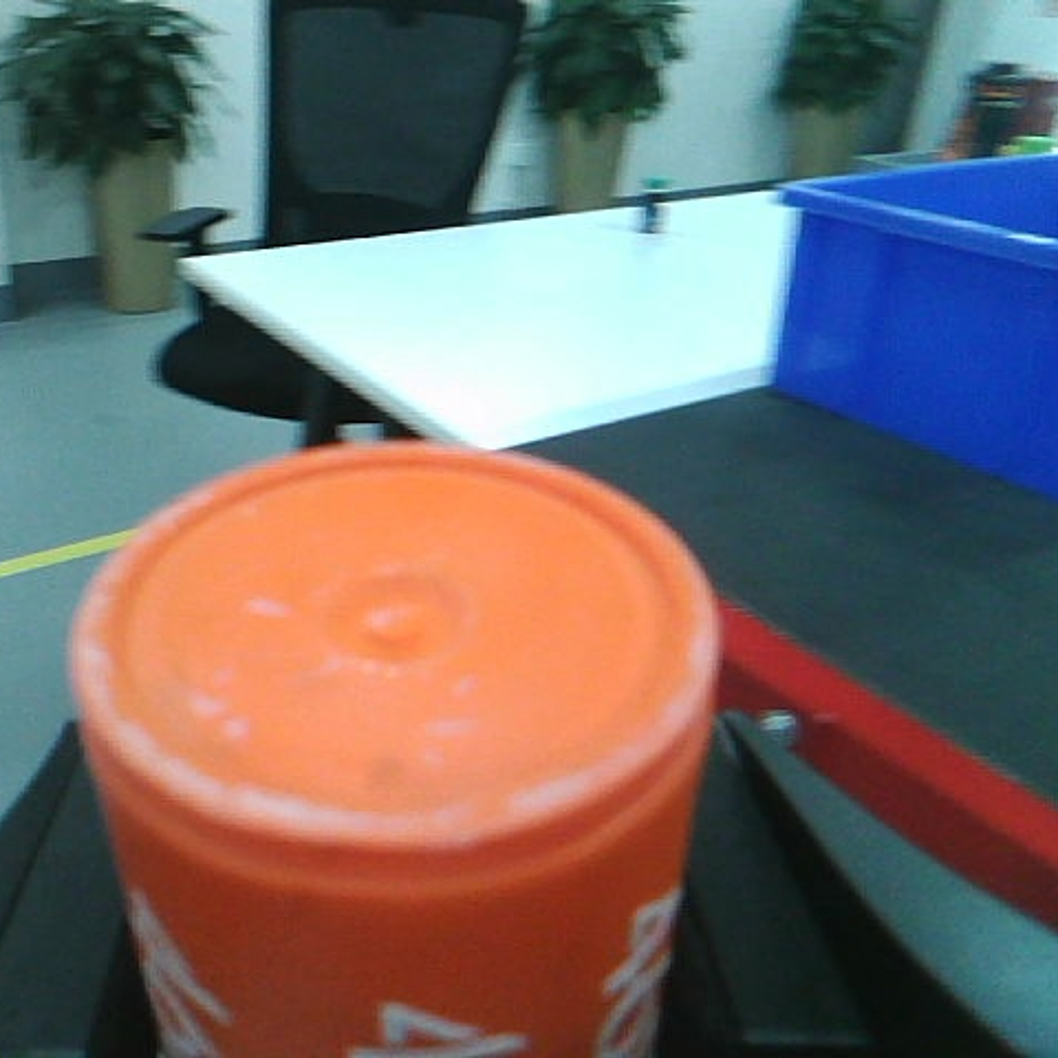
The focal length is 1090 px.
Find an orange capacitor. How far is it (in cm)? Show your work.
Pixel: (395, 728)
Edge pixels: (87, 749), (706, 749)
Apparent size = 706 - 87 = 619 px
Actual size: about 4.2 cm
Distance = focal length * actual size / apparent size = 1090 * 4.2 / 619 = 7.4 cm
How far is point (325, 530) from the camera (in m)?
0.086
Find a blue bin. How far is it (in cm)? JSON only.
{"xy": [953, 309], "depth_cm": 75.7}
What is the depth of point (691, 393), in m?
0.935
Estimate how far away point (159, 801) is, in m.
0.069
